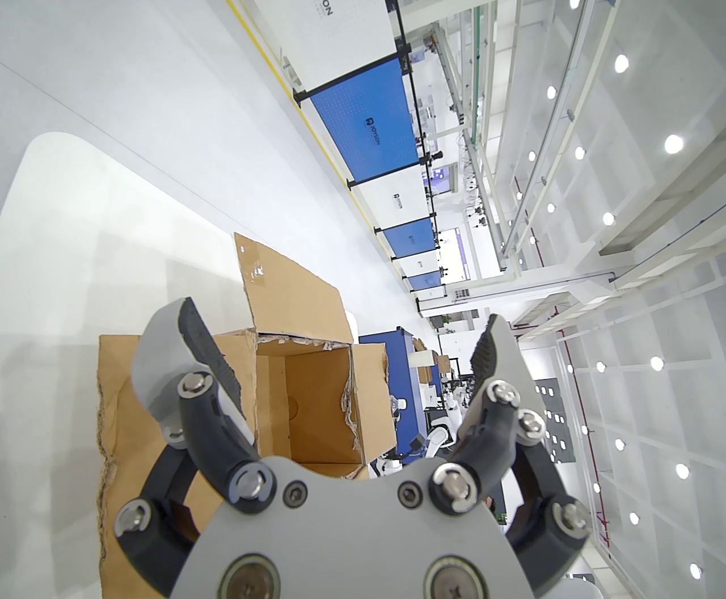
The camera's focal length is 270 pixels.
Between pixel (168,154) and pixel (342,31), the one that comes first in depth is pixel (168,154).
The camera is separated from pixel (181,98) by 131 cm.
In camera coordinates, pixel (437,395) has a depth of 274 cm.
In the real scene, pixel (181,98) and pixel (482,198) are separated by 668 cm, point to point.
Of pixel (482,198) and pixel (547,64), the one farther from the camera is pixel (482,198).
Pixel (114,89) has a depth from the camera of 98 cm.
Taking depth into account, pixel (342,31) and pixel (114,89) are 198 cm apart.
